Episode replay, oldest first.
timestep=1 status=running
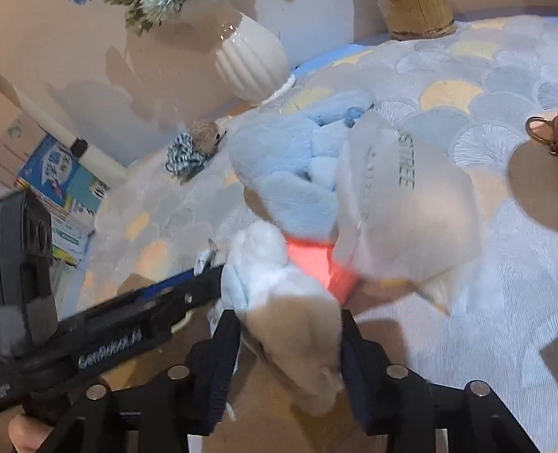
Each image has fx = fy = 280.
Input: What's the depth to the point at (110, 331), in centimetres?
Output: 9.6 centimetres
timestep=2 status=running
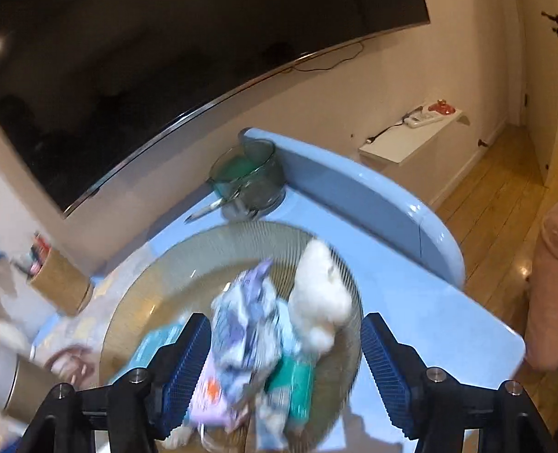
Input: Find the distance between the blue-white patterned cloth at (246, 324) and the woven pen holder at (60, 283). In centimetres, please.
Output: 40.4 centimetres
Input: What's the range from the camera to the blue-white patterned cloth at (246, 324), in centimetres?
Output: 20.6 centimetres
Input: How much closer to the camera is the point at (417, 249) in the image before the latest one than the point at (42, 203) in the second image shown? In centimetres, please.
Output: 30.3 centimetres
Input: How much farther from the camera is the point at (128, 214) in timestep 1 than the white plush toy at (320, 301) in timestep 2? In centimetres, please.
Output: 18.3 centimetres
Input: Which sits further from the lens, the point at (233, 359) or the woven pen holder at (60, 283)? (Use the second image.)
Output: the woven pen holder at (60, 283)
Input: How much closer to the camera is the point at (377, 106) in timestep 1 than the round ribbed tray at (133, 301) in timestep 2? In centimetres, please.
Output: 7.9 centimetres
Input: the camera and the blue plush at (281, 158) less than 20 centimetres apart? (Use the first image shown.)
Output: yep
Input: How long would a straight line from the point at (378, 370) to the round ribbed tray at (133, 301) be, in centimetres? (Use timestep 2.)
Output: 29.6 centimetres
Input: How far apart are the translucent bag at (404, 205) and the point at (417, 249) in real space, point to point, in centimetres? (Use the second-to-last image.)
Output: 1.4 centimetres
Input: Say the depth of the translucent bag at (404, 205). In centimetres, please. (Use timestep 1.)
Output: 7.6 centimetres
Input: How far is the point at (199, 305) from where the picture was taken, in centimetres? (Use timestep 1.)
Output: 15.2 centimetres
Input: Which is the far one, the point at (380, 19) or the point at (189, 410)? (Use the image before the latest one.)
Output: the point at (380, 19)
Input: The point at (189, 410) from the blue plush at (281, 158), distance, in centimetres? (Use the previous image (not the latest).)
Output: 14.2 centimetres
